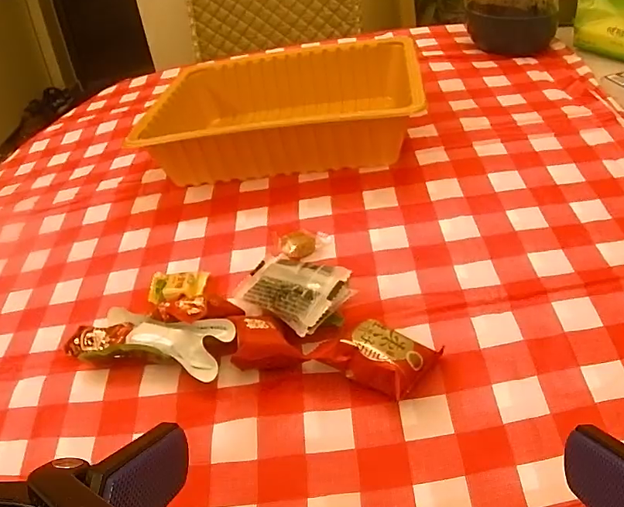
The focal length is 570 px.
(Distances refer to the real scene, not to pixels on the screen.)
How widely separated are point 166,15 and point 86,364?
4.684ft

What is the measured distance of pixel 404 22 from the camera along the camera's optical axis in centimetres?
129.1

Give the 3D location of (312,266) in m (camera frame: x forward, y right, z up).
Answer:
(0.368, 0.000, -0.008)

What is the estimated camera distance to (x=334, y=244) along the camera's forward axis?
1.453ft

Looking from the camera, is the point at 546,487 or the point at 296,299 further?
the point at 296,299

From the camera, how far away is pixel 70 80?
3.221 meters

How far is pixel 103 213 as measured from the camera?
0.546 metres

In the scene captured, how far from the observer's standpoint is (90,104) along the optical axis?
2.696 ft

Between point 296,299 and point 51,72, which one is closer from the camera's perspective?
point 296,299

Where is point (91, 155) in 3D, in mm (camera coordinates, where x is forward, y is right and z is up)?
(665, -270, 120)

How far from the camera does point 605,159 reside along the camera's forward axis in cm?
47.5

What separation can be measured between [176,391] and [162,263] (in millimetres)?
141

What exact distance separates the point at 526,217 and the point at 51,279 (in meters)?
0.406

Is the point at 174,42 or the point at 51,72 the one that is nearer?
the point at 174,42

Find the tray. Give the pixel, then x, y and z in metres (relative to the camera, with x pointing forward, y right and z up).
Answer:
(285,158), at (0.515, -0.025, 0.085)

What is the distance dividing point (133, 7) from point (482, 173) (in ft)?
10.137

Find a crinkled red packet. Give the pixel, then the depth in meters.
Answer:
[390,354], 0.316 meters

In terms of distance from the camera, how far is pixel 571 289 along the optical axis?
0.360m

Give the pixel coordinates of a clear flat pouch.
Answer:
(296, 292)

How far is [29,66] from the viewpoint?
2.889 metres

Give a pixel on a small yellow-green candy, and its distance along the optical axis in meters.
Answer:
(178,288), 0.418 meters
